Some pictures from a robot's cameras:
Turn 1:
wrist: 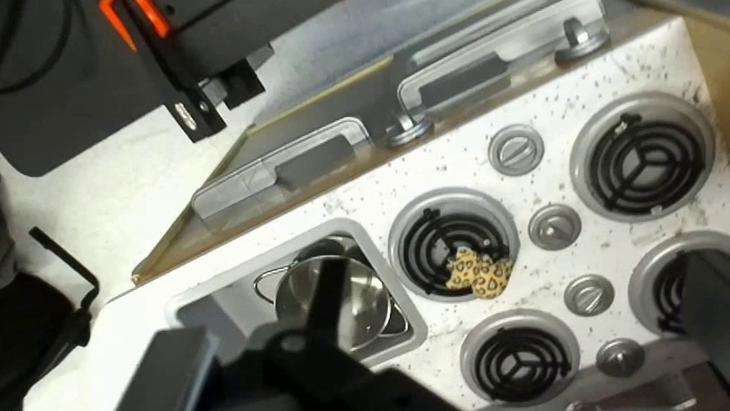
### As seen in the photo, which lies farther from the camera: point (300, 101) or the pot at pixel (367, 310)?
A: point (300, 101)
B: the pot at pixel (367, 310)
A: point (300, 101)

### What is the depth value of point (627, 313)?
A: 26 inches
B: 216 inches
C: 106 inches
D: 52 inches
A: 26 inches

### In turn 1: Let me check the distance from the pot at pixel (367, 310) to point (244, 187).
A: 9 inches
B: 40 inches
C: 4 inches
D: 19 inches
A: 9 inches

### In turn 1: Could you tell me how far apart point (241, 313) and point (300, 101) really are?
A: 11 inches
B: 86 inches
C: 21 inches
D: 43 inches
C: 21 inches

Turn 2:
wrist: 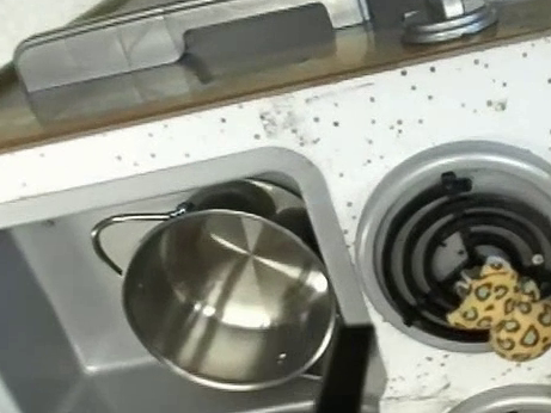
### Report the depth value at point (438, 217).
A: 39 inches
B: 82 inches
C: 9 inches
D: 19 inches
D: 19 inches

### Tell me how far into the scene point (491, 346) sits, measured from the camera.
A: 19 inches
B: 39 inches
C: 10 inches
A: 19 inches

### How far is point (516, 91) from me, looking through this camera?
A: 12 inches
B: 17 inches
B: 17 inches

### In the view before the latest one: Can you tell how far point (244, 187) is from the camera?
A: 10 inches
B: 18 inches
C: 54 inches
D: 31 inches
D: 31 inches

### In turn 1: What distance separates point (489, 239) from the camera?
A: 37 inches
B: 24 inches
B: 24 inches

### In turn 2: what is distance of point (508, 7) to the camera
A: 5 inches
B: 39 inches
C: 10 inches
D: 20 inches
D: 20 inches

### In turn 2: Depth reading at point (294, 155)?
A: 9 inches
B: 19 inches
B: 19 inches

